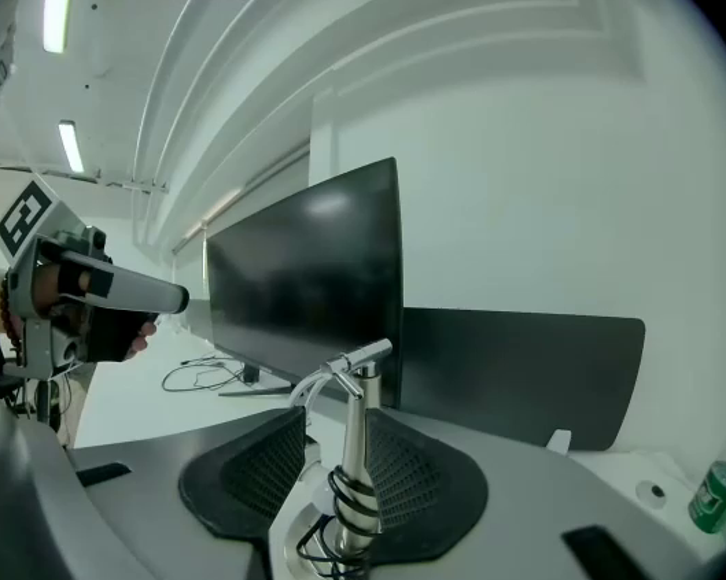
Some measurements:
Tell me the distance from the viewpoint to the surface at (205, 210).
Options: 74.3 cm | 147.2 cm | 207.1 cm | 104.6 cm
147.2 cm
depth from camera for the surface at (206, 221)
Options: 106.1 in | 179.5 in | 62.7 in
62.7 in
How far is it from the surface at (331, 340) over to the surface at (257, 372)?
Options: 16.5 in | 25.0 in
16.5 in
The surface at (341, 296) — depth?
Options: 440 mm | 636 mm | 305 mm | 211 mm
305 mm
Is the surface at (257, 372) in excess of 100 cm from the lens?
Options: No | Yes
No
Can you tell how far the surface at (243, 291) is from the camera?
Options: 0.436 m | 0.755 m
0.436 m
